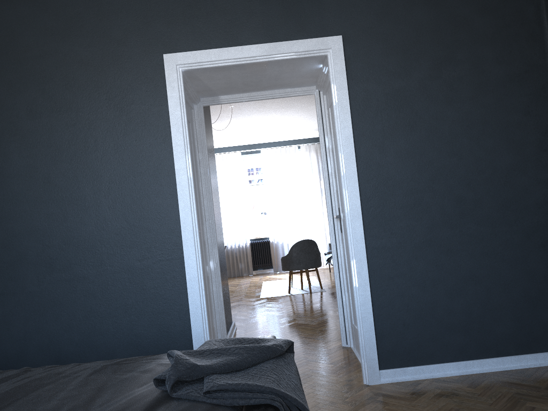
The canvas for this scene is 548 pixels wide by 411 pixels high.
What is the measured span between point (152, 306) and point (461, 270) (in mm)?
2032

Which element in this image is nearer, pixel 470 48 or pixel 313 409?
pixel 313 409

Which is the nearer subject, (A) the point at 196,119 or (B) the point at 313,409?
(B) the point at 313,409

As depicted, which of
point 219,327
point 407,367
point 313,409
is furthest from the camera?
point 219,327

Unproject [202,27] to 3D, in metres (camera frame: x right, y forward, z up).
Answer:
(-0.48, 3.13, 1.22)

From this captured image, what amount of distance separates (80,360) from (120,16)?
2.27 metres

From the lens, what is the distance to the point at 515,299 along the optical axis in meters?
3.10

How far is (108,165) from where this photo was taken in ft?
10.2

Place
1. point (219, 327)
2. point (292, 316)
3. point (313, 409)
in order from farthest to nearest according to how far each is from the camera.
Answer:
point (292, 316)
point (219, 327)
point (313, 409)

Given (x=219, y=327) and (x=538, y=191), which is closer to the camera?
(x=538, y=191)

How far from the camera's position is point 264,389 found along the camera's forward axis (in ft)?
4.72

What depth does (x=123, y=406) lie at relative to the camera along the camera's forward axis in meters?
1.36

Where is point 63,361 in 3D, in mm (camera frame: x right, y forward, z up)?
(-1365, 3084, -965)

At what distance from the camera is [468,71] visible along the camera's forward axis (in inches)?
123

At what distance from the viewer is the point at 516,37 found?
3.13m

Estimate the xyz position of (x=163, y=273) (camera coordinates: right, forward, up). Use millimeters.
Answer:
(-721, 3098, -392)

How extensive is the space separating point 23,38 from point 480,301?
346cm

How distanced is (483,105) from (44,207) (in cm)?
296

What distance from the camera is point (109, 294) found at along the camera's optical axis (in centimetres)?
309

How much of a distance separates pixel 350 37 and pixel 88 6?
175 cm

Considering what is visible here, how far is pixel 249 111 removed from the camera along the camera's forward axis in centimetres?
789

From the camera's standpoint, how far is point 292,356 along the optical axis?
75.3 inches

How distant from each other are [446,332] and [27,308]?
2.73m
